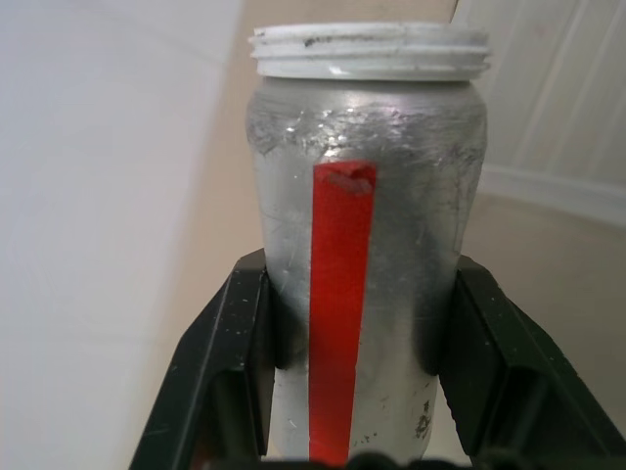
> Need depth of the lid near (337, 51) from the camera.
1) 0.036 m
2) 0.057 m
2) 0.057 m
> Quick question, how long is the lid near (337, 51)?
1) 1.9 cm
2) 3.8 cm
2) 3.8 cm
